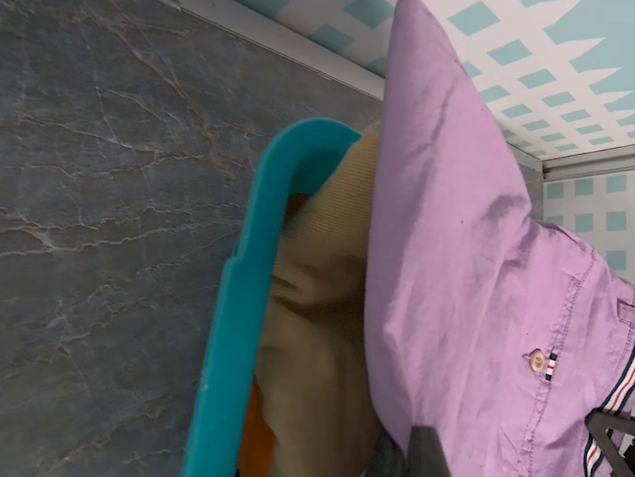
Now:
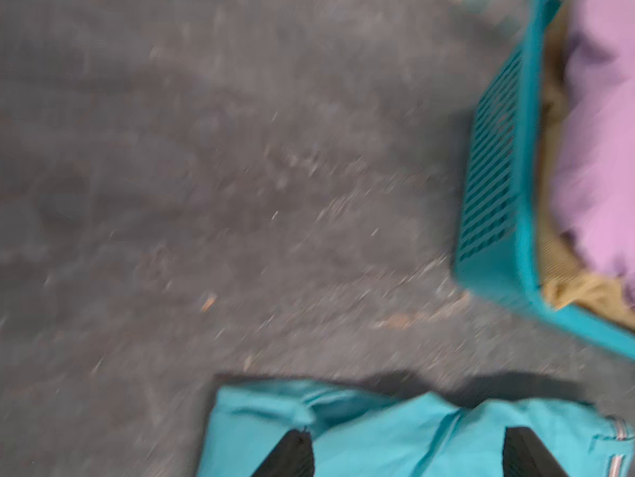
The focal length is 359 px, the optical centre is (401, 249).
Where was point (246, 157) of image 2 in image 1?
out of view
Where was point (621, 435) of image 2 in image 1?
out of view
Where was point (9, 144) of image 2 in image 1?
out of view
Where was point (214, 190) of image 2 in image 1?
out of view
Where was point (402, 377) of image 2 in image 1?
out of view
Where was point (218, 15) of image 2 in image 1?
out of view
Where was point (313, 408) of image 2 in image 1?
out of view
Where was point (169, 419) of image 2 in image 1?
out of view
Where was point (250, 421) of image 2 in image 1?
out of view
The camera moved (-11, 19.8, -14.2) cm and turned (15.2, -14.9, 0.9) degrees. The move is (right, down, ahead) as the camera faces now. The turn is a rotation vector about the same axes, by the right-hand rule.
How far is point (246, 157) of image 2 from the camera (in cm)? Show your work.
Match in image 1: out of view, so can't triangulate
Estimated depth ≈ 24.4 cm
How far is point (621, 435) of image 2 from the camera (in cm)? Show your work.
Match in image 1: out of view, so can't triangulate
Estimated depth ≈ 33.3 cm
